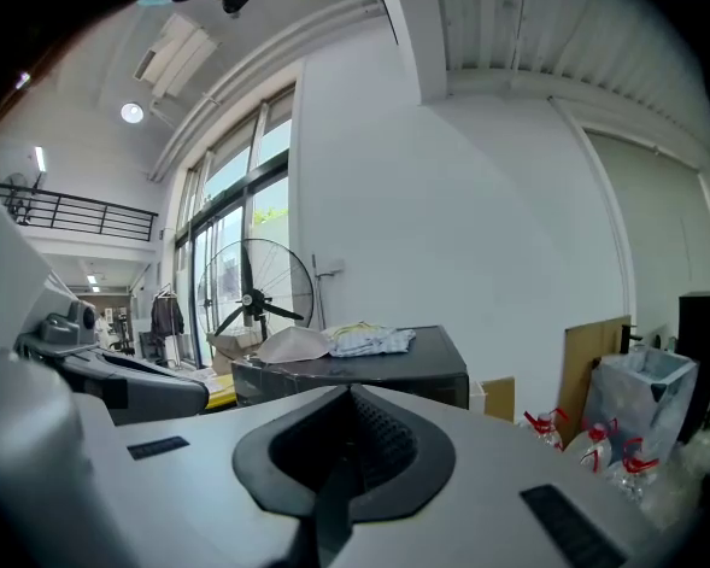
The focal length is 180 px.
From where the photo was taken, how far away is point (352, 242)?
1114 mm

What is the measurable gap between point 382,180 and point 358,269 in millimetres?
586

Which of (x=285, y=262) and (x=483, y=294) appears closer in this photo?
(x=483, y=294)

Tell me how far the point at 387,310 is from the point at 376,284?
0.17 m

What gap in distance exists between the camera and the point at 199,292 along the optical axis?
212.1 centimetres

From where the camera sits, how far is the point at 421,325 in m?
0.95

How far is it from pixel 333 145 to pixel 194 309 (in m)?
2.98

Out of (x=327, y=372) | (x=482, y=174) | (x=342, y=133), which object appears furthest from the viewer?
(x=342, y=133)

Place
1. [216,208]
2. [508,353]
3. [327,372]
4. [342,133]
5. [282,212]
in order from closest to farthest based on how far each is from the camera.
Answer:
[327,372] < [508,353] < [342,133] < [282,212] < [216,208]

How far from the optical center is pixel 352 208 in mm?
1125

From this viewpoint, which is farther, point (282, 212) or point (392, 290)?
point (282, 212)

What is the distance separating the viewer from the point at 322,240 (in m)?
1.19

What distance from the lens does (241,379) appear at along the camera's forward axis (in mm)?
405

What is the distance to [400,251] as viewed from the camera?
1008 millimetres

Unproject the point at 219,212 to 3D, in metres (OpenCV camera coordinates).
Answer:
(-1.883, -1.016, 2.146)

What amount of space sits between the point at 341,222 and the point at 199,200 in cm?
319.4

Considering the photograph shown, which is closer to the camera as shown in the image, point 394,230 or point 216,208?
point 394,230

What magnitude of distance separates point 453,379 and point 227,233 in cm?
272.7

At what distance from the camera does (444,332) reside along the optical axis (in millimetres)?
555

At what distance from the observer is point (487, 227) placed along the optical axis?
84.4 centimetres

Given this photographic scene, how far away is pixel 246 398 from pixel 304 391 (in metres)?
0.23

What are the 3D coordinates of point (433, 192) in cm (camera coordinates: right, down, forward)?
(45.0, -53.3, 95.4)

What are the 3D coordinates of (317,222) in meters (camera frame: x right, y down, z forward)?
(-0.255, -0.423, 1.212)
